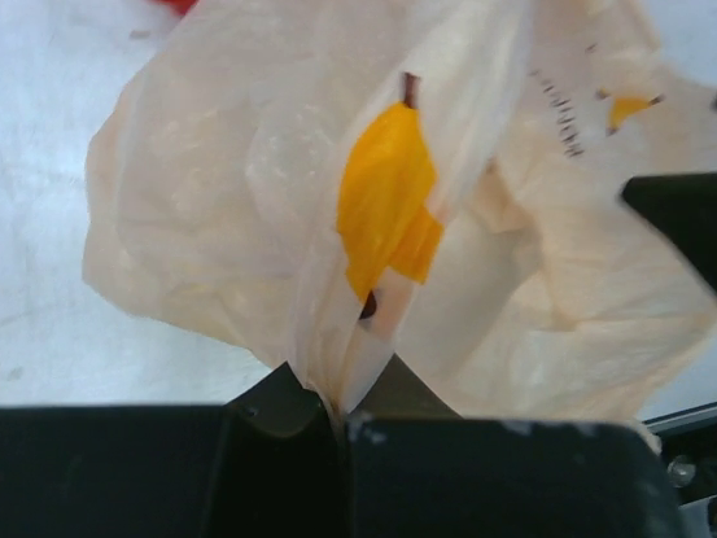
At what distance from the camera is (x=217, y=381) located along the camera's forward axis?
0.358m

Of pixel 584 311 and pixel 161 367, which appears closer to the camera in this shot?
pixel 584 311

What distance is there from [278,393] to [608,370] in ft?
0.906

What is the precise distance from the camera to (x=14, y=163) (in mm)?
321

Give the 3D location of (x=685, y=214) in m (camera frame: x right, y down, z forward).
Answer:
(0.135, -0.022, 0.204)

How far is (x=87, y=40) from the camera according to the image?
32.5cm

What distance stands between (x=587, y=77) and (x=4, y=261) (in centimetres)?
36.4

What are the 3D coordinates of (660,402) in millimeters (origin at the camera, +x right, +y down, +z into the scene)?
(270, 119, 445)

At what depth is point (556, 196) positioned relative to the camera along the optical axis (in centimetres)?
30.1

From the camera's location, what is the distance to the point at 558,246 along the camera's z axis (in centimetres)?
30.5

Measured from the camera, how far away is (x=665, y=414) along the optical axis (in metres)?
0.448

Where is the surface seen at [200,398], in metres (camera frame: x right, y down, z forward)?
(-0.110, 0.090, 0.358)

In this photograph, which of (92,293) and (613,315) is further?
(92,293)

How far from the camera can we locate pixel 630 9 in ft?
0.837

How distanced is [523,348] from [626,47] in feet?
0.591

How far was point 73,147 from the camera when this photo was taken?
1.074 ft

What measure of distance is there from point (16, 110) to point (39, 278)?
0.345ft

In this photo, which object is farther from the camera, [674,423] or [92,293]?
[674,423]

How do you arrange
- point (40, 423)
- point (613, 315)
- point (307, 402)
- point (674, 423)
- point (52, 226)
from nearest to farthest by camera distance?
point (40, 423) < point (307, 402) < point (613, 315) < point (52, 226) < point (674, 423)

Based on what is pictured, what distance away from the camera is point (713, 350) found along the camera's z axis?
1.498 ft

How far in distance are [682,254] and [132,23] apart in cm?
34.4

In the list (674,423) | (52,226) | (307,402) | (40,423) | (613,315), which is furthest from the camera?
(674,423)

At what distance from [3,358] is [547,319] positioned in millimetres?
344
